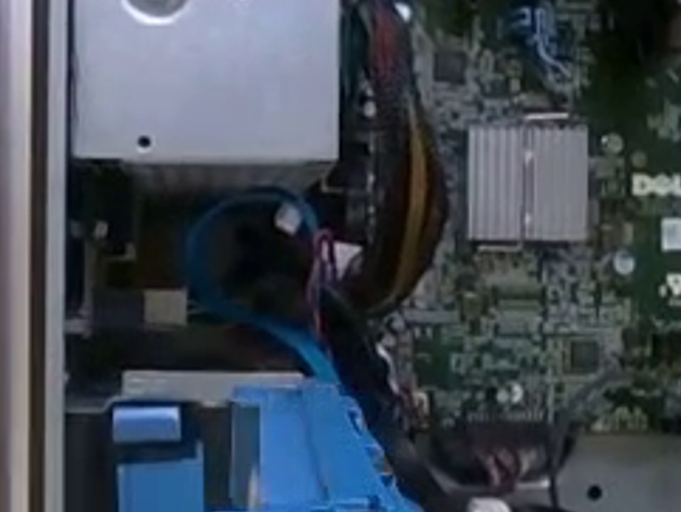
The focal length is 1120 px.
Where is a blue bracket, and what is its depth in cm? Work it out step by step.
Location: (159, 479)
Edges: (118, 488), (202, 483)
Size in pixels = sqrt((202 - 118)**2 + (488 - 483)**2) = 84 px
Physical size ~ 2.0 cm
Depth = focal length * physical size / size in pixels = 1120 * 2.0 / 84 = 26.7 cm
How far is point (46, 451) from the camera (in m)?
0.259
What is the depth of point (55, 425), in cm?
25.9
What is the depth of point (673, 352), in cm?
41.1
